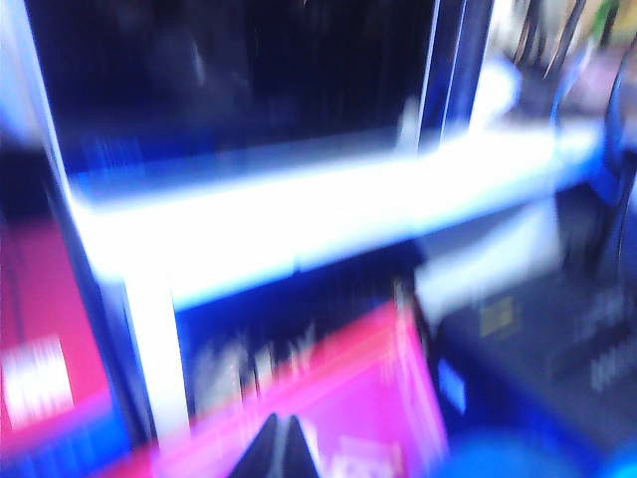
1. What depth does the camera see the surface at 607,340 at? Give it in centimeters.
The surface at 607,340 sits about 62.0 centimeters away.
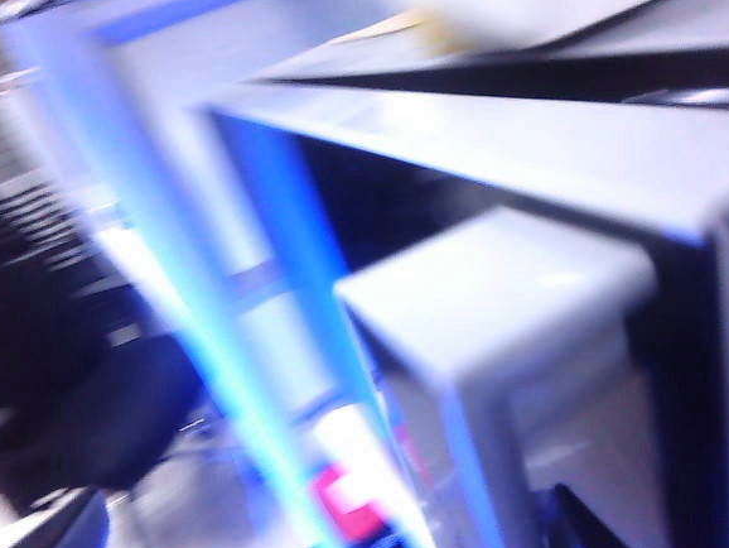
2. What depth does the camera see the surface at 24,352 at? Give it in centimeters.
The surface at 24,352 sits about 130.3 centimeters away.
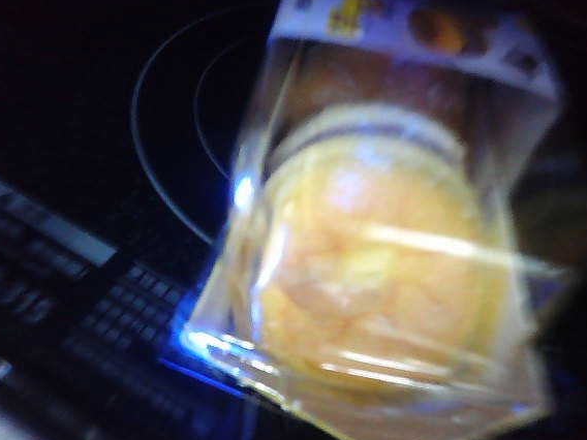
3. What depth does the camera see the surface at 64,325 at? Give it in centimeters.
The surface at 64,325 sits about 11.5 centimeters away.
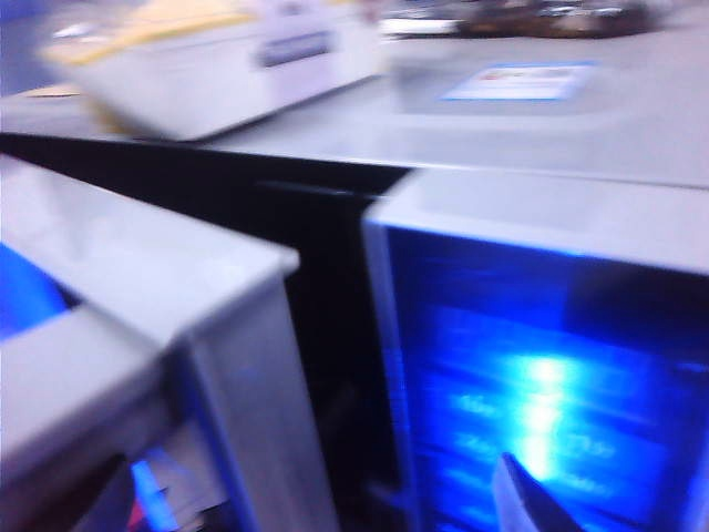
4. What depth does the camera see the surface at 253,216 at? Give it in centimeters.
The surface at 253,216 sits about 17.9 centimeters away.
